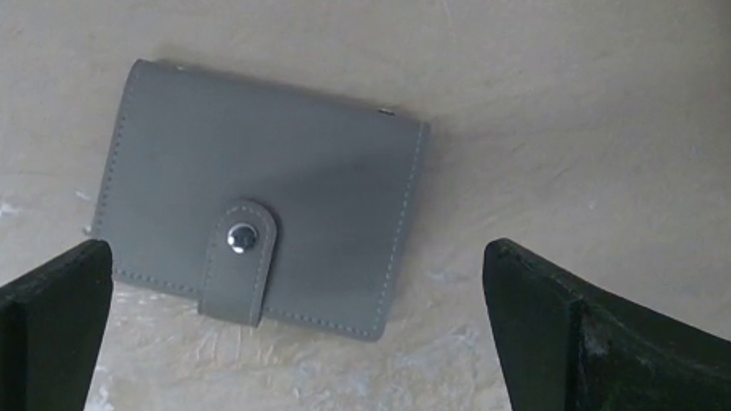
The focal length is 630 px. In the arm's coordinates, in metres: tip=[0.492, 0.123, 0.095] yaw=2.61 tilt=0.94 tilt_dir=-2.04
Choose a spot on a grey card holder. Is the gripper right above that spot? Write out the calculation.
Grey card holder: pixel (255, 201)
Going straight down, the gripper lands at: (312, 242)
Gap right in the image ≈ -0.019 m
Gap up in the image ≈ 0.013 m
Image right, in the arm's axes = (cos(yaw), sin(yaw)) = (cos(2.61), sin(2.61)) = (-0.862, 0.507)
Image up, in the arm's axes = (-sin(yaw), cos(yaw)) = (-0.507, -0.862)
Move = gap right · image right + gap up · image up = -0.019 · (-0.862, 0.507) + 0.013 · (-0.507, -0.862) = (0.010, -0.021) m
Goal = tip + move = (0.492, 0.123) + (0.010, -0.021) = (0.502, 0.102) m
Distance to move = √(0.010² + (-0.021)²) = 0.023 m
Lined up (within 0.02 m)? 0.023 ≥ 0.02, so no
